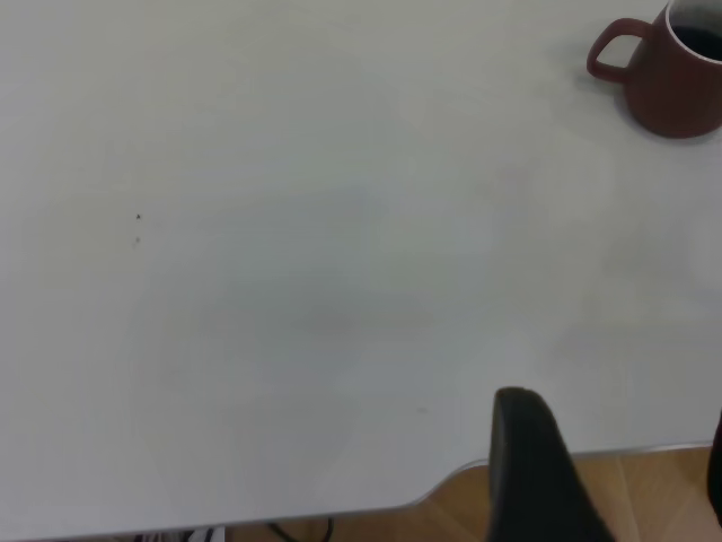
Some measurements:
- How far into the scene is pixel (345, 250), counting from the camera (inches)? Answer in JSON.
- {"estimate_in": 21.0}
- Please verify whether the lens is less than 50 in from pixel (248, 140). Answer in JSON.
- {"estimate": true}
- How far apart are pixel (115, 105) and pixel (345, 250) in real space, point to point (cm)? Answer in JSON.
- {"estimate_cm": 24.2}
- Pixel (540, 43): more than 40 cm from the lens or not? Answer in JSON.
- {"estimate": true}
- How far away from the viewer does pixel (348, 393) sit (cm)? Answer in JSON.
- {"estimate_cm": 48.5}
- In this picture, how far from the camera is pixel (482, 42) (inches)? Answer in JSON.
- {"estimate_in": 24.5}
